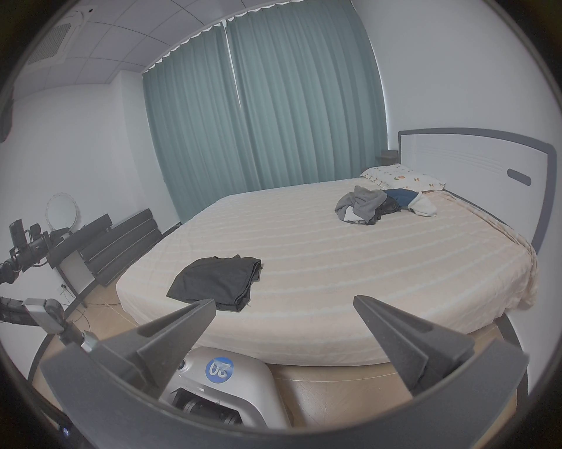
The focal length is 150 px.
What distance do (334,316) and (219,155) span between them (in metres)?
2.14

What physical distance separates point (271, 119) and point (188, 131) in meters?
1.21

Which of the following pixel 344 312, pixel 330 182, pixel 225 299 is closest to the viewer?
pixel 344 312

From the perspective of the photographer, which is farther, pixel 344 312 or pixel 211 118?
pixel 211 118

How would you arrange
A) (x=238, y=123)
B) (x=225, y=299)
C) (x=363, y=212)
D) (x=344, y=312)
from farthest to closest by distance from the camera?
(x=238, y=123) → (x=363, y=212) → (x=225, y=299) → (x=344, y=312)

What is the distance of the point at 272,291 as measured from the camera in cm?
41.4

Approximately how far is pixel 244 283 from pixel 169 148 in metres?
2.57

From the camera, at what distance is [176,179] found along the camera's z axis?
2107 millimetres

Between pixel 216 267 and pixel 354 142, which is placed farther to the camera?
pixel 354 142

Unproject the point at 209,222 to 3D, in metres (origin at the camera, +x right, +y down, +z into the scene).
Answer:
(-0.506, -0.015, 1.027)

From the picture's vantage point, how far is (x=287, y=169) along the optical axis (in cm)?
182.2

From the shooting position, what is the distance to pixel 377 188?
1026 mm

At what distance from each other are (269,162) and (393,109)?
5.149ft

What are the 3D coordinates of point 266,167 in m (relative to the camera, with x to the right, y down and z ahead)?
(-0.178, -0.718, 1.852)

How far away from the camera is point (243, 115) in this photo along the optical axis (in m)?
1.58

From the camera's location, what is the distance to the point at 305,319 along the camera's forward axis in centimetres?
31.9

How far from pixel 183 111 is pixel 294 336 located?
8.776 ft

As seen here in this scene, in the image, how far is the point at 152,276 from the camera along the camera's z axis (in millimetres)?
543

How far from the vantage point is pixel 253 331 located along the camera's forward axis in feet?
1.06

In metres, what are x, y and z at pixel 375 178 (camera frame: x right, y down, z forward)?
(0.824, -0.401, 1.149)

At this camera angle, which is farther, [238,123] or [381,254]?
[238,123]

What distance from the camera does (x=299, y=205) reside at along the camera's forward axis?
1002mm

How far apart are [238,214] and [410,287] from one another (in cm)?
102.1
